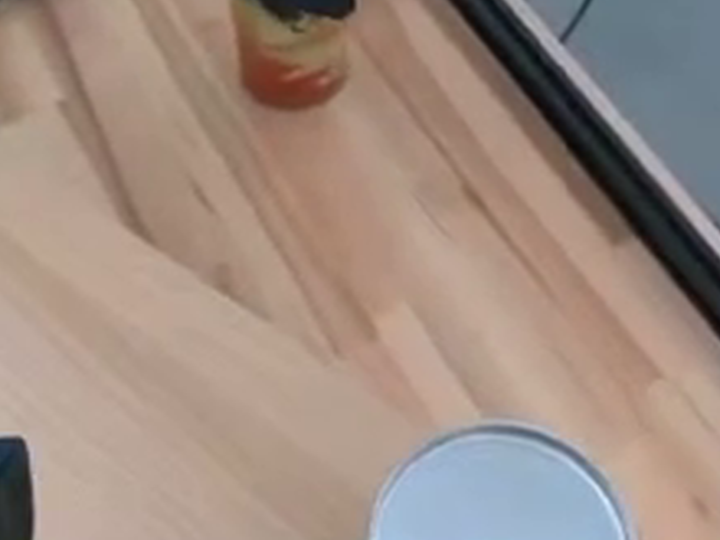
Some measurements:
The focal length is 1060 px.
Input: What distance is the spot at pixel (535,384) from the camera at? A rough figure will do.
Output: approx. 571 mm
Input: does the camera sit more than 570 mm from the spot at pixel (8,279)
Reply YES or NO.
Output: NO
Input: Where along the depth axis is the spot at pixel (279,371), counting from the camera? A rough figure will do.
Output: approx. 410 mm
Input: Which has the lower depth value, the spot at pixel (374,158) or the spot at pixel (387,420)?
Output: the spot at pixel (387,420)
